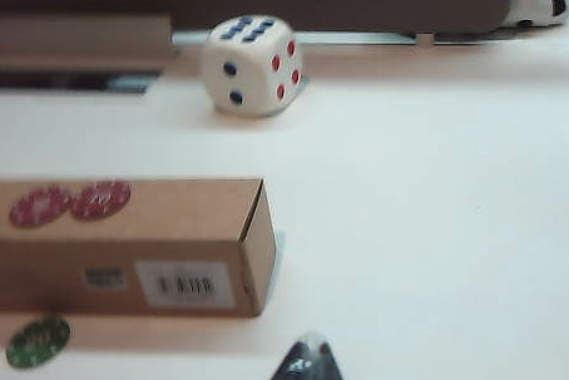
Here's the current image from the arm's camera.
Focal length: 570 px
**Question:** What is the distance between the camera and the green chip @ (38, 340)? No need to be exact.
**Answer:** 15 in.

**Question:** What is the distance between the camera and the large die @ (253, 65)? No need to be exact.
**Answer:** 22 in.

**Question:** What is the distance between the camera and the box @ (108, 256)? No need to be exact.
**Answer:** 14 in.

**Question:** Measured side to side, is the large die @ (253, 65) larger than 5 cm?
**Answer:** yes

